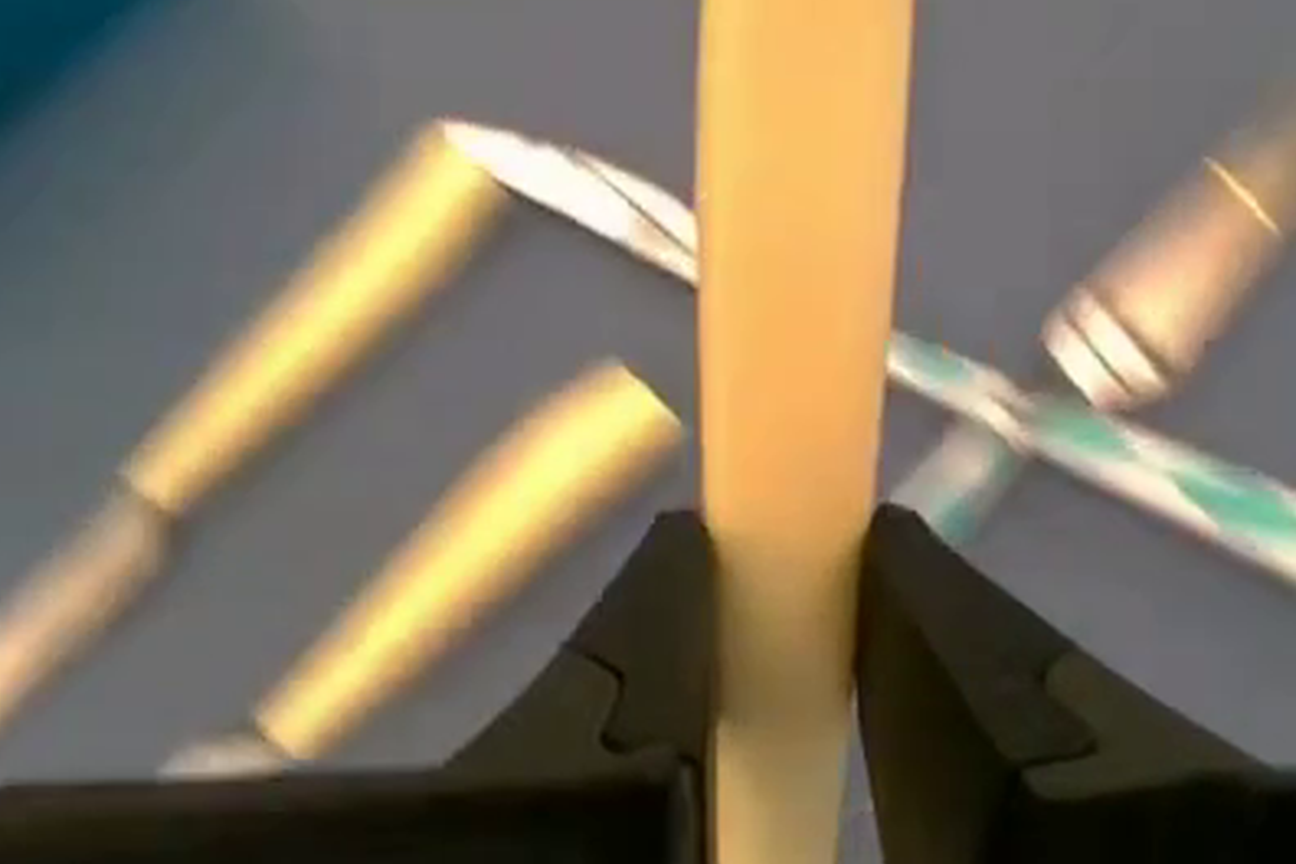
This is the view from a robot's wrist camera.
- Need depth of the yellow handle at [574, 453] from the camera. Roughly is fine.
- 9 in, roughly.
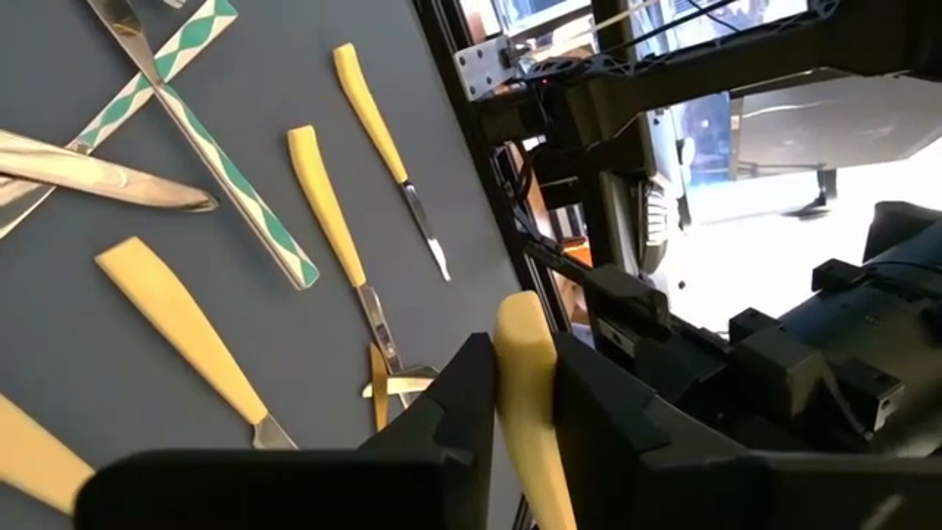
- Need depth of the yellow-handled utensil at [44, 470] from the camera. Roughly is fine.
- 7 in, roughly.
